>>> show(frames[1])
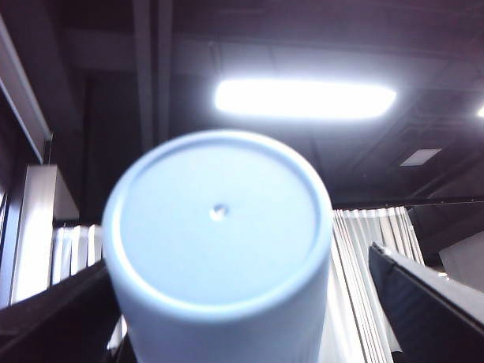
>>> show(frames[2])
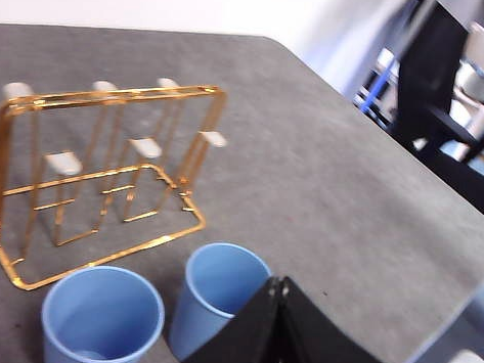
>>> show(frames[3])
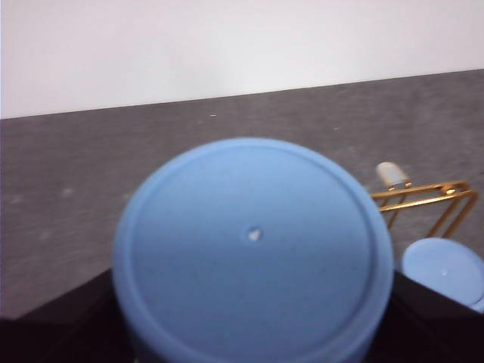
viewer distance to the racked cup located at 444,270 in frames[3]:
24 centimetres.
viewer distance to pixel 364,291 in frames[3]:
6 centimetres.
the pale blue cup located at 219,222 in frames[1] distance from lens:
9 centimetres.
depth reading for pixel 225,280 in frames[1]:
8 centimetres.
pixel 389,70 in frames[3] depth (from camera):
68 centimetres.
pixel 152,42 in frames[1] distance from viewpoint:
245 centimetres.
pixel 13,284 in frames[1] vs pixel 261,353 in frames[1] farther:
Pixel 13,284 in frames[1].
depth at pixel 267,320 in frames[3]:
6 centimetres.
